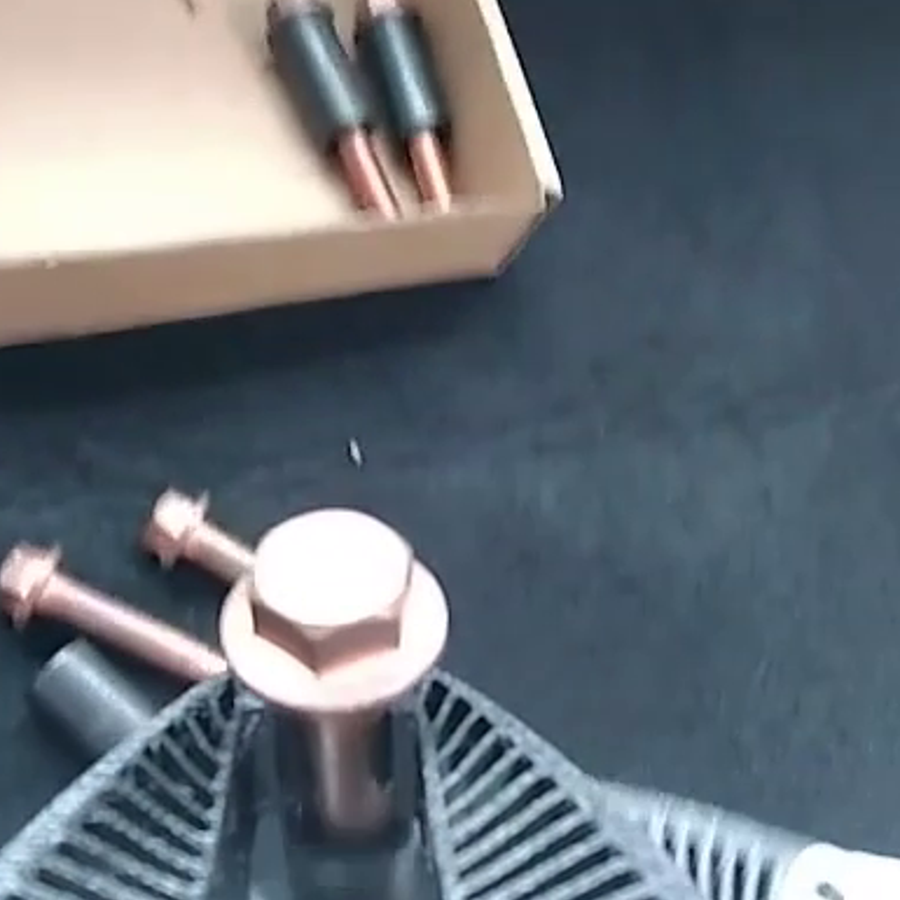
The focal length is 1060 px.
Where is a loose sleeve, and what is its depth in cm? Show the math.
Pixel: (87, 690)
Opposite edges: (64, 729), (115, 672)
Size in the image = √((115 - 64)² + (729 - 672)²) = 76 px
Real size ≈ 1.6 cm
Distance from the camera = focal length × real size / size in the image = 1060 × 1.6 / 76 = 22.3 cm
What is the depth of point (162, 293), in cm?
24.1
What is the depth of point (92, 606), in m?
0.23
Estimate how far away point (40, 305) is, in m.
0.23
